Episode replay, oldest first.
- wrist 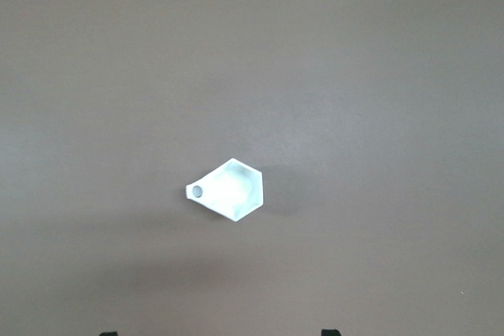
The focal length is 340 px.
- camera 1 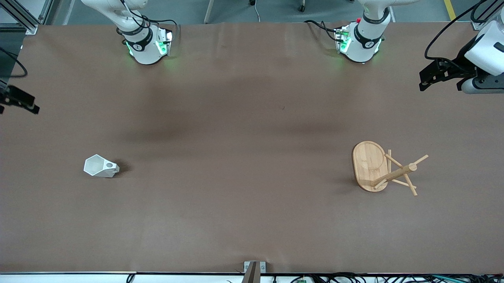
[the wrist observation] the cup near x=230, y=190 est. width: 94 mm
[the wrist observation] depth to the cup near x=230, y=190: 506 mm
